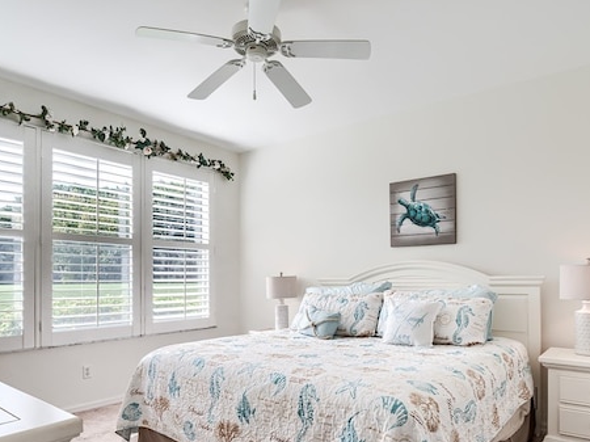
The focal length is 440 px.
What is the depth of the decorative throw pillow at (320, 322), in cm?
338.1
